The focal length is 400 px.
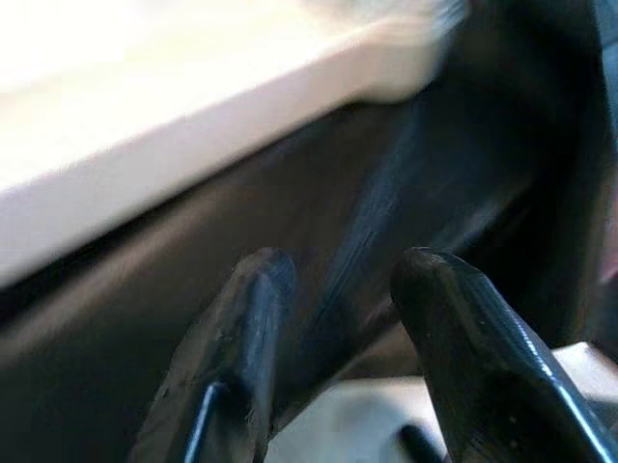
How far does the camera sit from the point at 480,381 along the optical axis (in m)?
0.061

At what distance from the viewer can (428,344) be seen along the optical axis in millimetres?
79

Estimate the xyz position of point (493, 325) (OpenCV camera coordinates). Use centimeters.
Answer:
(2.9, 1.5, 6.3)

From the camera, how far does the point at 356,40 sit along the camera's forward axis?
0.606ft

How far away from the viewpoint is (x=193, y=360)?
0.060 metres

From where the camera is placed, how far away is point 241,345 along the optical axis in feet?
0.207

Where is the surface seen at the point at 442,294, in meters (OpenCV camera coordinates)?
(0.025, 0.012, 0.074)

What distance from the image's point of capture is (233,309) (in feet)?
0.222

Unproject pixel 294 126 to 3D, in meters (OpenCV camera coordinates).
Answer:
(-0.008, -0.051, 0.190)

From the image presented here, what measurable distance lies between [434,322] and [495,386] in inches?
0.75

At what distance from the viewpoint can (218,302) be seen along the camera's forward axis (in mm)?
71

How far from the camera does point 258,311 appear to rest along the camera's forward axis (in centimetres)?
7.0

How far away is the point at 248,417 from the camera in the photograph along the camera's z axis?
0.063 m
